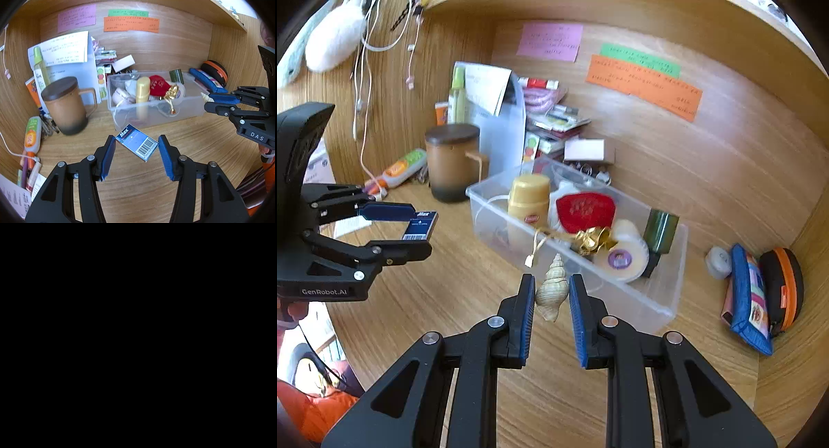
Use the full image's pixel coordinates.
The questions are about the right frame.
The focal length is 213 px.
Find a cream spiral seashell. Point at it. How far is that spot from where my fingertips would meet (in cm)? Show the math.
Where the fingertips would meet: at (551, 287), depth ≈ 12.9 cm
Cream spiral seashell: at (552, 289), depth ≈ 11.5 cm
Ahead = object depth − fingertip depth = 11.5 − 12.9 = -1.4 cm
Right of the fingertips ≈ 0.0 cm
Down from the fingertips ≈ -0.2 cm
Total distance = √(ahead² + right² + down²) = √((-1.4)² + 0.0² + (-0.2)²) = 1.4 cm
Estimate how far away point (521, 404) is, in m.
0.139
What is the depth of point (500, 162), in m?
0.370
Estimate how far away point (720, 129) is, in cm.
23.7
